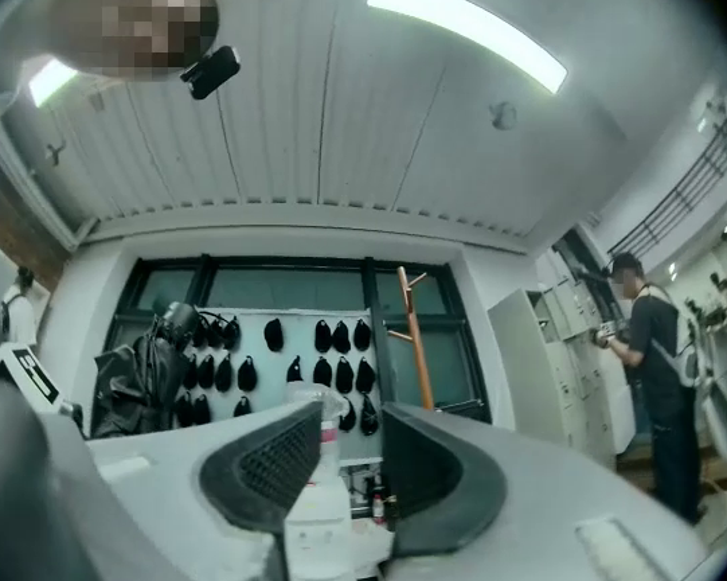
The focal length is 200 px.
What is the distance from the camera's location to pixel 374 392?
1461 mm

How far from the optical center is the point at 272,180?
1.512 meters

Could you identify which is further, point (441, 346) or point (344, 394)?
point (441, 346)

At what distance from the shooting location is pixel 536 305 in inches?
54.05

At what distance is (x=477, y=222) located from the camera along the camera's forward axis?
214.7 cm

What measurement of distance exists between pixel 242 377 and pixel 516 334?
2094 millimetres

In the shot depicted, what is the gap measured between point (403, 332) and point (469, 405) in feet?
2.824

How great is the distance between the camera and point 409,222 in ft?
6.471

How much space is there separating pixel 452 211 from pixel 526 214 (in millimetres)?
1015

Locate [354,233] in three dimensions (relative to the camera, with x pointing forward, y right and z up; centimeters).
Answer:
(182.3, -8.2, 52.2)

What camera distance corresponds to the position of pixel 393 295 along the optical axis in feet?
6.770

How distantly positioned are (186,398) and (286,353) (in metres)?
0.896

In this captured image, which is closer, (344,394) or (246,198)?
(344,394)

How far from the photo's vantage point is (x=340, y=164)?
4.901ft

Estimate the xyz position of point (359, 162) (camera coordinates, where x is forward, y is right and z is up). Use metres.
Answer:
(1.489, -0.020, 1.027)

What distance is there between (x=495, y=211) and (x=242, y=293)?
278.6cm

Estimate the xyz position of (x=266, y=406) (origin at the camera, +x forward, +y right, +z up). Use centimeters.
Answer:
(126.1, -70.6, -85.5)

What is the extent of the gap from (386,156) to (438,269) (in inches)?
52.91

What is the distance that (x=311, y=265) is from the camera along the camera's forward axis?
6.471 ft

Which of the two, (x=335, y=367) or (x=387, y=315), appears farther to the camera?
(x=387, y=315)

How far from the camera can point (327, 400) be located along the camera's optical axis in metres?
0.853
